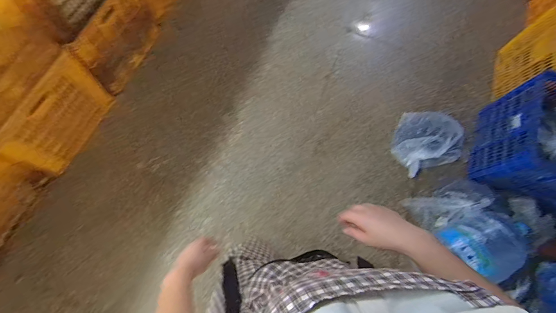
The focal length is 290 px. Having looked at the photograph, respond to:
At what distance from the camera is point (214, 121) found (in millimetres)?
1529

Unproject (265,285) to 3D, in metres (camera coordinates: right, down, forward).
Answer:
(-0.021, 0.218, 0.494)

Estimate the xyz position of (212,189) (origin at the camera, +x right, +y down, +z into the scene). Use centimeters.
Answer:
(-32.5, 16.5, 144.2)

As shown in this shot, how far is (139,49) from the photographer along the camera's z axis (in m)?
1.56

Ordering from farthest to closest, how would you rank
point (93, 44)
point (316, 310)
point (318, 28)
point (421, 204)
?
point (318, 28) > point (421, 204) > point (93, 44) > point (316, 310)

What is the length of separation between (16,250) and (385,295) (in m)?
1.60

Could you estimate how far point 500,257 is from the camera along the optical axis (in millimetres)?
1243

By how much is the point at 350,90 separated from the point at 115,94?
1.27m

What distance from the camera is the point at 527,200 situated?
54.12 inches

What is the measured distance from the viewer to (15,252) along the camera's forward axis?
1262mm

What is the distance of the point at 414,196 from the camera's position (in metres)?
1.49

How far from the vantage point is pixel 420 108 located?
1700 mm

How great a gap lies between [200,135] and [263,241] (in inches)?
24.56

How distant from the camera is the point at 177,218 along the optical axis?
4.590ft

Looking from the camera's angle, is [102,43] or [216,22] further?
[216,22]

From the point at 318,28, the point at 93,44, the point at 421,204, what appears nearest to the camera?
the point at 93,44

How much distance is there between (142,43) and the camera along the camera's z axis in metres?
1.56

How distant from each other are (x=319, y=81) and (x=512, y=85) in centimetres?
103.0

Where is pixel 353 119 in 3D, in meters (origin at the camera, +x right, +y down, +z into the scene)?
(0.414, -0.200, 1.599)

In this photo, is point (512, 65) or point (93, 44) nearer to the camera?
point (93, 44)

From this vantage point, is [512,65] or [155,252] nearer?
[155,252]

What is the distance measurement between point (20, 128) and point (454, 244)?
1797 mm

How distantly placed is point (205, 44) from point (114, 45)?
20.04 inches
